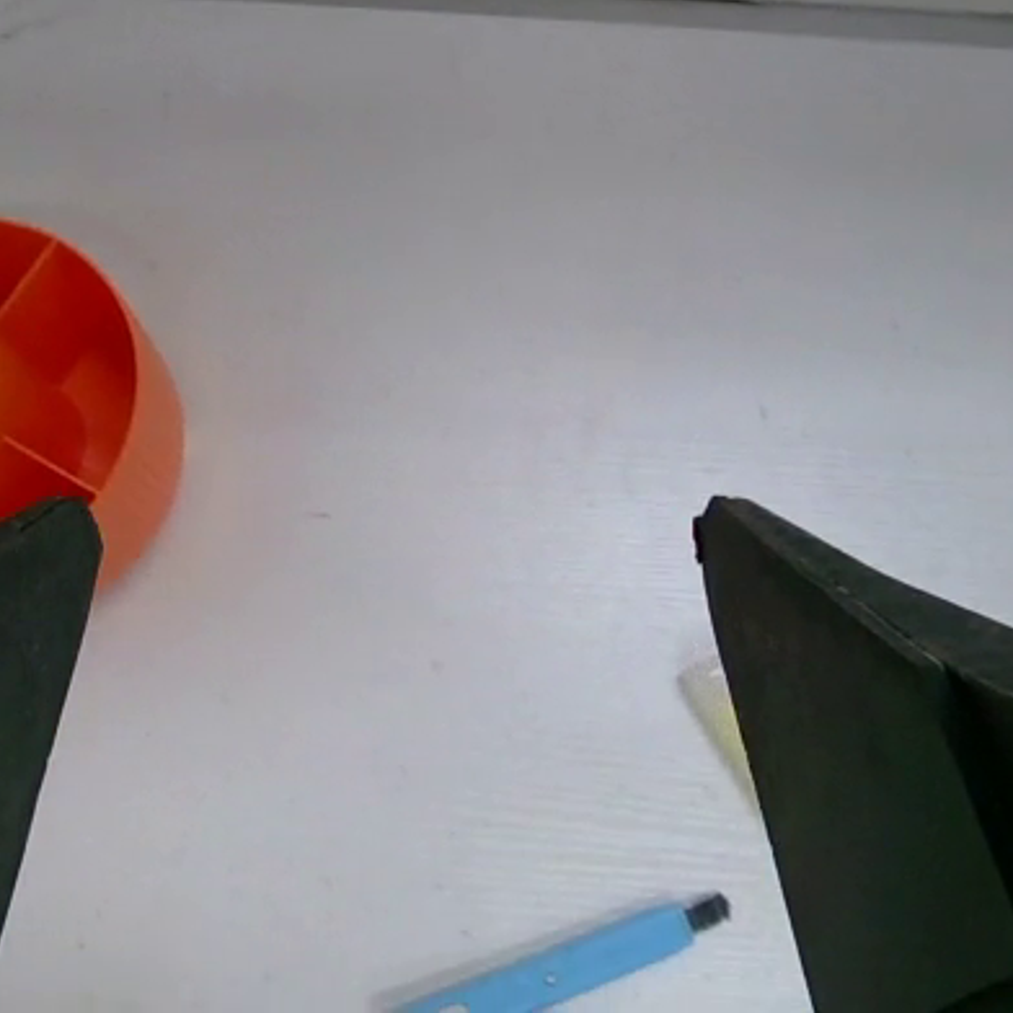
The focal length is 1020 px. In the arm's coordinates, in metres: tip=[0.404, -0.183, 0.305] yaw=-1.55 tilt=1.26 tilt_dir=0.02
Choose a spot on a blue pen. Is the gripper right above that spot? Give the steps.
Blue pen: at (572, 962)
Spot straight below the gripper: (419, 700)
Offset right in the image ≈ 0.058 m
Offset up in the image ≈ -0.097 m
Image right, in the arm's axes = (cos(yaw), sin(yaw)) = (cos(-1.55), sin(-1.55)) = (0.021, -1.000)
Image up, in the arm's axes = (-sin(yaw), cos(yaw)) = (1.000, 0.021)
Move = offset right × image right + offset up × image up = 0.058 × (0.021, -1.000) + (-0.097) × (1.000, 0.021) = (-0.096, -0.060) m
New position = tip + move = (0.404, -0.183) + (-0.096, -0.060) = (0.308, -0.243) m
Length of the move = √((-0.096)² + (-0.060)²) = 0.113 m
Lined up (within 0.02 m)? 0.113 ≥ 0.02, so no
